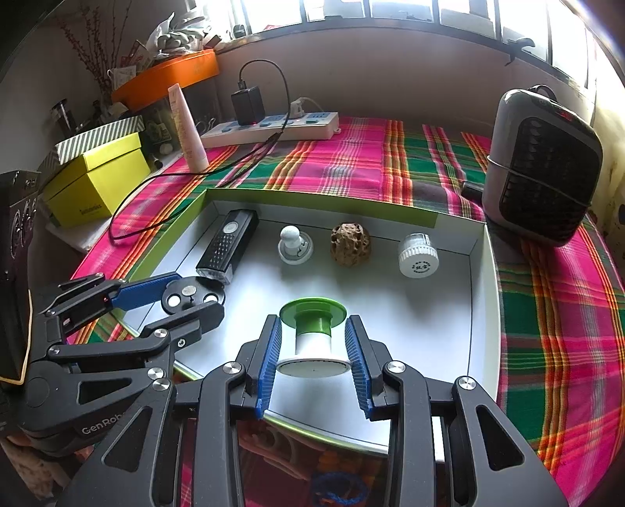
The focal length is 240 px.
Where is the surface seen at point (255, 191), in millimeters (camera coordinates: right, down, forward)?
(-46, -58, 192)

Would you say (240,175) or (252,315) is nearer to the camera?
(252,315)

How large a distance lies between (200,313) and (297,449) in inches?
3.55

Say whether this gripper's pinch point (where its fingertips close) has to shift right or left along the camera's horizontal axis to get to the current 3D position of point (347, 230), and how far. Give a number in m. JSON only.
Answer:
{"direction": "right", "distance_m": 0.023}

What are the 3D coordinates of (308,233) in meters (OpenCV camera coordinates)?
(-0.002, -0.022, 0.195)

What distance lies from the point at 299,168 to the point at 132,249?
225 mm

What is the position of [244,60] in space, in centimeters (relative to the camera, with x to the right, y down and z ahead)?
(-15.6, -47.5, 40.2)

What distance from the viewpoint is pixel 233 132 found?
36.0cm

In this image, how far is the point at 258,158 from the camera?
0.312 metres

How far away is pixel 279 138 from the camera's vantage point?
1.123 ft

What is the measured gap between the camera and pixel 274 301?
0.527ft

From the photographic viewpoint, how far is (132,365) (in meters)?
0.080

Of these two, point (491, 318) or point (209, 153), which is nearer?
point (491, 318)

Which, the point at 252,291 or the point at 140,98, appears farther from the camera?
the point at 140,98

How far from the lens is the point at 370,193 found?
224mm

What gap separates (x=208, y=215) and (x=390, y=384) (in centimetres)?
21.2

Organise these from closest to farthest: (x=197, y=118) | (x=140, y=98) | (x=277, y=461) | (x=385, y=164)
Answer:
(x=277, y=461) < (x=385, y=164) < (x=140, y=98) < (x=197, y=118)

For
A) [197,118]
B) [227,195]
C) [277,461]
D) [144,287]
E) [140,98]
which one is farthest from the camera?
[197,118]

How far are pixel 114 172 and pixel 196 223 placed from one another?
0.284m

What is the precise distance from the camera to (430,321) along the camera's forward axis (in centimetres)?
13.4

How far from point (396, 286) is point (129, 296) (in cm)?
18.2

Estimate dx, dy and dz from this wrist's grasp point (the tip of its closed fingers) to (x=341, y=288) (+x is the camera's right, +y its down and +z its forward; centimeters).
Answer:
(2.0, -1.8, 3.0)

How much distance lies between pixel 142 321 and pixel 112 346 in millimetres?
95

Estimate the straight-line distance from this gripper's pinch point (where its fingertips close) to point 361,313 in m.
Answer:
0.036

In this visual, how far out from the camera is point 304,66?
39.3cm

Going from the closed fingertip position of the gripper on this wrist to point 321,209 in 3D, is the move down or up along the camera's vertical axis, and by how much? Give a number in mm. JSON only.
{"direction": "up", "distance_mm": 76}

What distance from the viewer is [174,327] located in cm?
11.0
